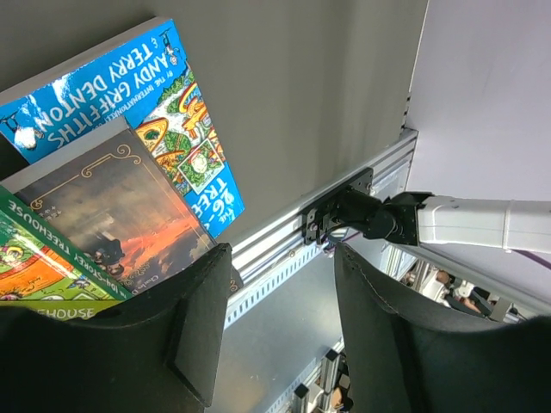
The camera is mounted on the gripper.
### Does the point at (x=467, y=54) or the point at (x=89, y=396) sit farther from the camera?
The point at (x=467, y=54)

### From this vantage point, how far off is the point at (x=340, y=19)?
40.3 centimeters

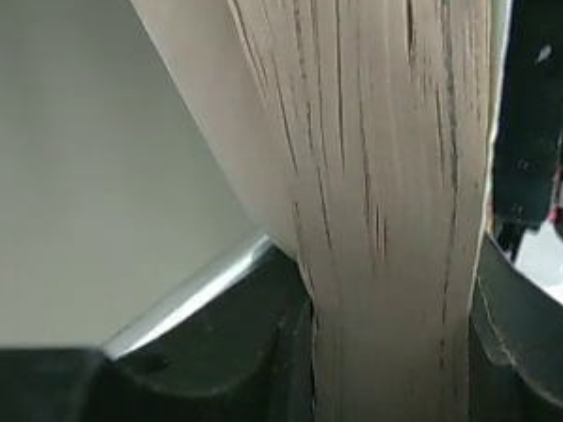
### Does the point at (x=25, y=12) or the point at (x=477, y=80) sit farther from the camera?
The point at (x=25, y=12)

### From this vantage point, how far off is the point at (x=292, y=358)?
8.8 centimeters

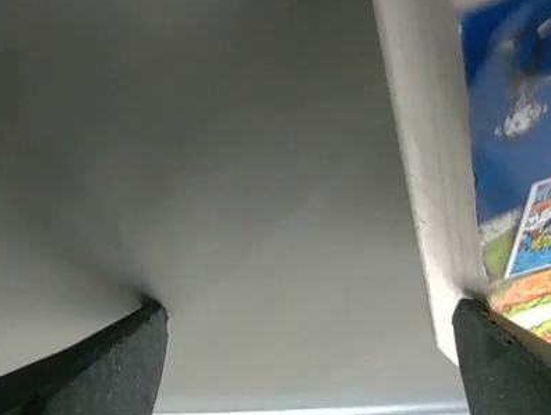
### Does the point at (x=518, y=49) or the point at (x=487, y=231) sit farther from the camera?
The point at (x=487, y=231)

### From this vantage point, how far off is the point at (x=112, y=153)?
9.4 centimeters

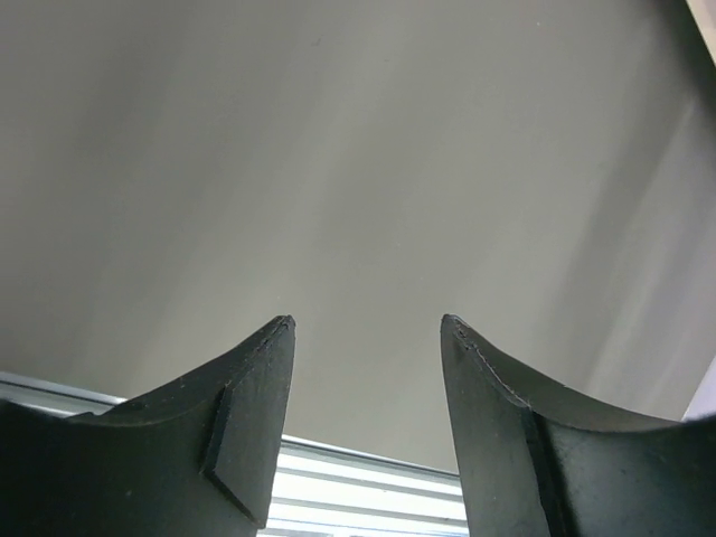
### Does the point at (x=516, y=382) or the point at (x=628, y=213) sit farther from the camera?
The point at (x=628, y=213)

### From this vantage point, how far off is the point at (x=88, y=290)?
29.0 centimeters

